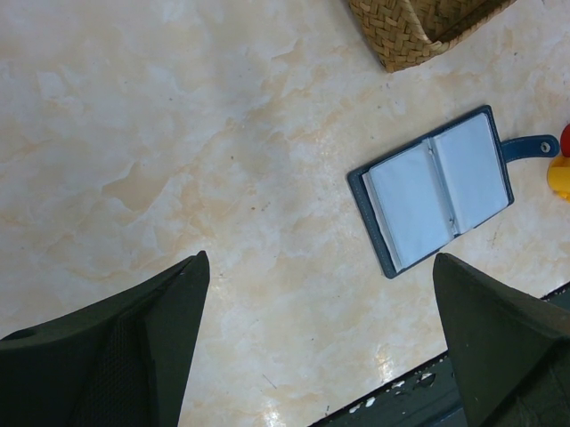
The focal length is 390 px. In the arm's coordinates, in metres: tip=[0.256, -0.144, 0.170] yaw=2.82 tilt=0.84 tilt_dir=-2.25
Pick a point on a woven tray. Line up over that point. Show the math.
Woven tray: at (414, 28)
Where the gripper would land: (246, 220)
Gap right in the image ≈ 0.106 m
Gap up in the image ≈ 0.134 m
Image right, in the arm's axes = (cos(yaw), sin(yaw)) = (cos(2.82), sin(2.82)) = (-0.949, 0.316)
Image up, in the arm's axes = (-sin(yaw), cos(yaw)) = (-0.316, -0.949)
Move = gap right · image right + gap up · image up = 0.106 · (-0.949, 0.316) + 0.134 · (-0.316, -0.949) = (-0.143, -0.094) m
Goal = tip + move = (0.256, -0.144) + (-0.143, -0.094) = (0.113, -0.238) m
Distance to move = √((-0.143)² + (-0.094)²) = 0.171 m
Lined up before moving (within 0.02 m)? 0.171 ≥ 0.02, so no
